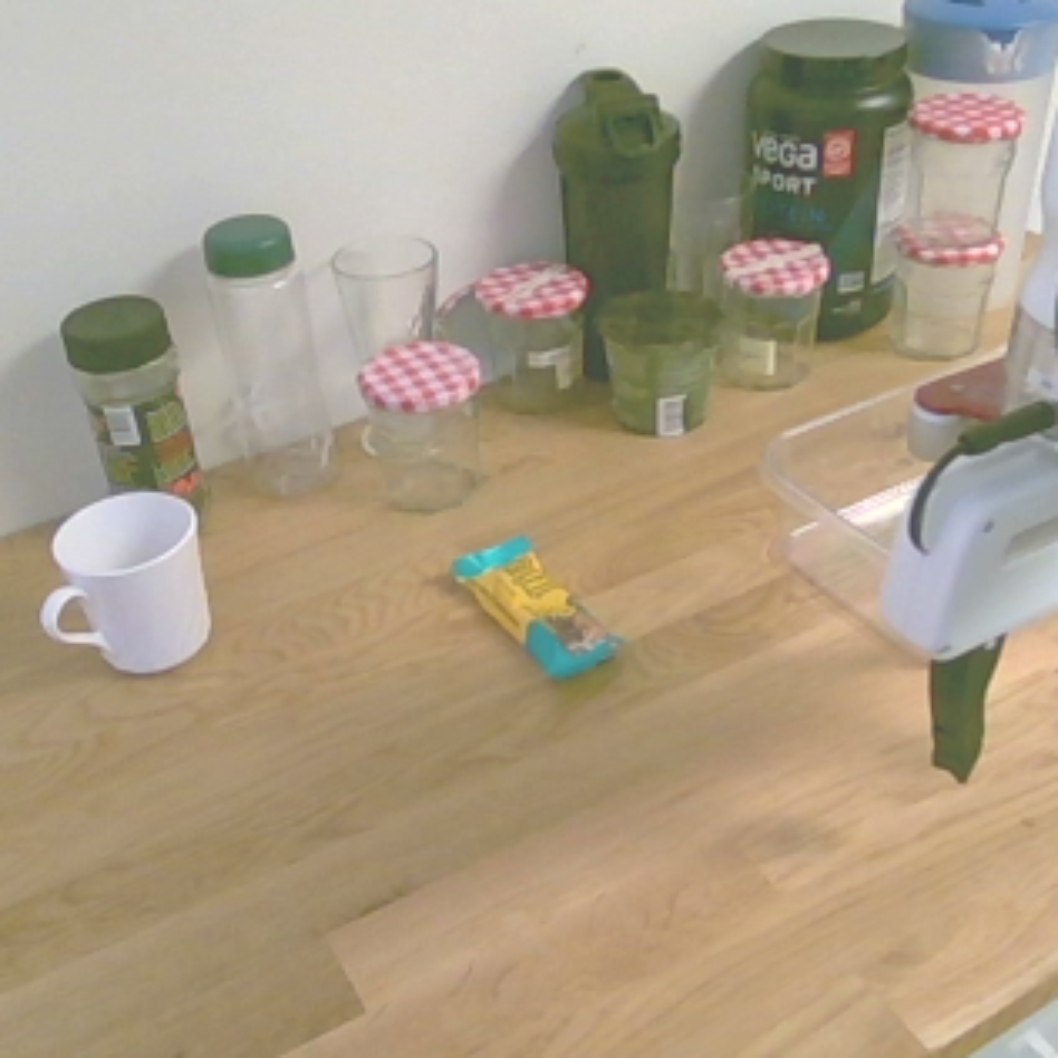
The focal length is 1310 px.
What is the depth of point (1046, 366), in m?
0.498
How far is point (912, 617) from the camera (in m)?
0.521
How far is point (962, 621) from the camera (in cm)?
51.6
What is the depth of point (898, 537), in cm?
51.8
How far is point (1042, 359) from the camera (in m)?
0.498
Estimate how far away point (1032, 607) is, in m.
0.539
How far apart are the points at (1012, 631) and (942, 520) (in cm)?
8.6
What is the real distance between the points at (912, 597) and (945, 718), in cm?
10.2
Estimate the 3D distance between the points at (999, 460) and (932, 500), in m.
0.034
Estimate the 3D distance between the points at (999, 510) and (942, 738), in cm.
15.0
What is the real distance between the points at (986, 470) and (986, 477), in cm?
0.4
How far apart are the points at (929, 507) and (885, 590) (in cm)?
4.9
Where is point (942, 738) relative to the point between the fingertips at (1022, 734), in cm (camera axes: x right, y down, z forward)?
-4.6, -0.2, -2.4
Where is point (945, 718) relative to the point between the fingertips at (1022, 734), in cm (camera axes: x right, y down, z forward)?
-4.8, -1.2, -3.5
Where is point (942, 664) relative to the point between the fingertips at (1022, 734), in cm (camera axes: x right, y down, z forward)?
-5.5, -3.8, -5.2
